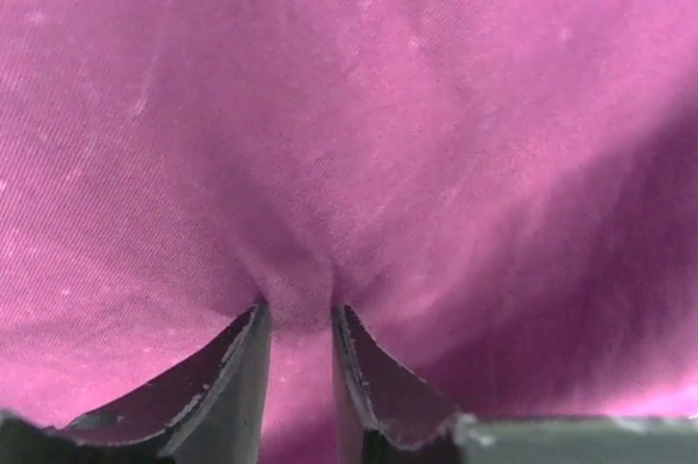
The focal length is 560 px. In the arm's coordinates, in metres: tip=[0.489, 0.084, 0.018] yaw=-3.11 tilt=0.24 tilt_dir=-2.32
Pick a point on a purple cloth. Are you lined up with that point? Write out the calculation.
Purple cloth: at (480, 125)
Where the gripper would land: (300, 314)
Offset right in the picture ≈ 0.045 m
Offset up in the picture ≈ 0.049 m
Picture right, in the arm's axes = (cos(yaw), sin(yaw)) = (cos(-3.11), sin(-3.11)) = (-1.000, -0.032)
Picture up, in the arm's axes = (-sin(yaw), cos(yaw)) = (0.032, -1.000)
Move = offset right × picture right + offset up × picture up = 0.045 × (-1.000, -0.032) + 0.049 × (0.032, -1.000) = (-0.043, -0.050) m
Goal = tip + move = (0.489, 0.084) + (-0.043, -0.050) = (0.446, 0.034) m
Length of the move = √((-0.043)² + (-0.050)²) = 0.066 m
Lined up (within 0.02 m)? 0.066 ≥ 0.02, so no
